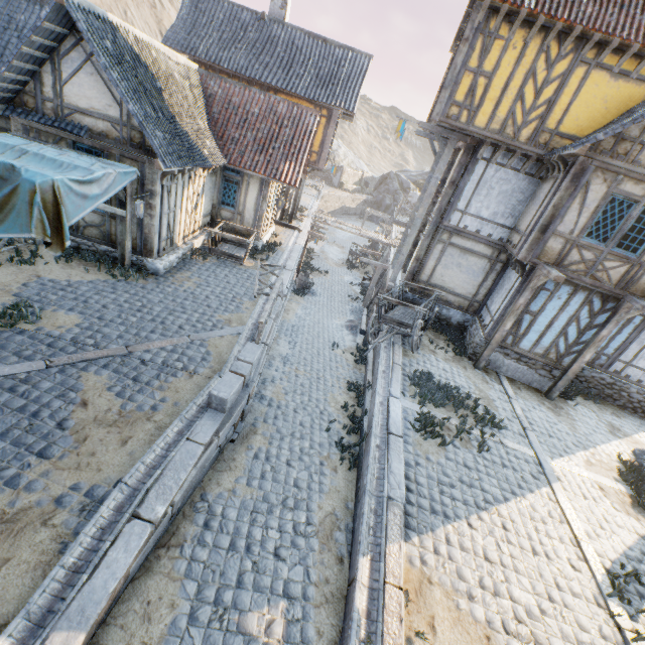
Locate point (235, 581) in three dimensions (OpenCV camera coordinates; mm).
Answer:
(-1272, 3773, 4707)

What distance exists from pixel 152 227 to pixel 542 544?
12.7 meters

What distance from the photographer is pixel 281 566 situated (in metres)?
5.08

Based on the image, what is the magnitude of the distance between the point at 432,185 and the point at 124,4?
251 feet

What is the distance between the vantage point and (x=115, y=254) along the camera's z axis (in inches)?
408

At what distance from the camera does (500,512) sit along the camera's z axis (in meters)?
6.58

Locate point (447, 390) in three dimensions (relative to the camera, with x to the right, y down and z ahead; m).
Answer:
(3.73, 2.02, 9.59)

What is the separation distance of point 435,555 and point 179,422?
5.07 meters

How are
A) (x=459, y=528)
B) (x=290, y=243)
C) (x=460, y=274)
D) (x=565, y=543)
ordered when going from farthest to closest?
(x=290, y=243)
(x=460, y=274)
(x=565, y=543)
(x=459, y=528)

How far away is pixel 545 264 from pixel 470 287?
11.4 feet

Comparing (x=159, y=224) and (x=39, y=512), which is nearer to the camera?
(x=39, y=512)

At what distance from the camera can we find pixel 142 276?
10.2 m

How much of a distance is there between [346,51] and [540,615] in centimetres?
2319

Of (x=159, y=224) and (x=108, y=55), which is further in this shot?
(x=159, y=224)

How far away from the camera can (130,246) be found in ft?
33.1

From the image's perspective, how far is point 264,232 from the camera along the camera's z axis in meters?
16.5

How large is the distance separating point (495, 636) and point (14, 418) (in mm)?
8156

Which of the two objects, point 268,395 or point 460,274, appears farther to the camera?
point 460,274

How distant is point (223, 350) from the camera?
838cm

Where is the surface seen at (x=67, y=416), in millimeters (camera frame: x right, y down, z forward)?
(-4437, 1637, 5602)

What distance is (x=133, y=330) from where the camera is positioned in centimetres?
802

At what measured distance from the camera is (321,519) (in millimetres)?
6086

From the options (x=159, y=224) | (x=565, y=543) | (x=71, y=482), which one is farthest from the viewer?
(x=159, y=224)
